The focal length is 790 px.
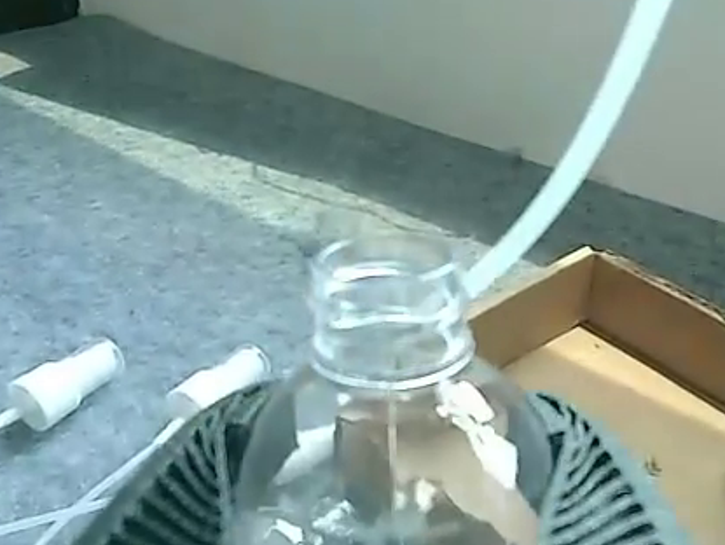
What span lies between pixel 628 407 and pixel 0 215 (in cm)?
35.1

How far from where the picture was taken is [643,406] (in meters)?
0.332

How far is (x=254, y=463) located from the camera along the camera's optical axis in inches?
4.15

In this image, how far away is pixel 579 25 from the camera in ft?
1.528

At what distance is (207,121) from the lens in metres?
0.567

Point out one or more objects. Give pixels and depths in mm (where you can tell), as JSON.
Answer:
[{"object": "clear bottle", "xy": [385, 495]}, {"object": "cardboard box", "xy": [638, 390], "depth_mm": 339}]

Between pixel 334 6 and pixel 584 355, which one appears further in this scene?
pixel 334 6

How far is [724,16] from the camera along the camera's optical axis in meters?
0.413

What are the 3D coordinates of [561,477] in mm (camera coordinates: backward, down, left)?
(-97, 26, -25)

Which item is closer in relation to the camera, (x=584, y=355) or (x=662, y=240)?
(x=584, y=355)

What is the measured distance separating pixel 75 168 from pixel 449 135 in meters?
0.246

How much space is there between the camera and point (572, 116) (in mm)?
494

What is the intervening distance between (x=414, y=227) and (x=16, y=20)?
1.539 ft

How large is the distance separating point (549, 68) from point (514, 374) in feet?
0.762

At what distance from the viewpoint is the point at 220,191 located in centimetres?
48.5

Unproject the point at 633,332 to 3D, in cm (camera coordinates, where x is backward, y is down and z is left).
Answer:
(-35.5, 2.8, -12.5)

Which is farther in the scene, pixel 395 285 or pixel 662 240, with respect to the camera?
pixel 662 240

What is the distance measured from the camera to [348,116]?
58.0 cm
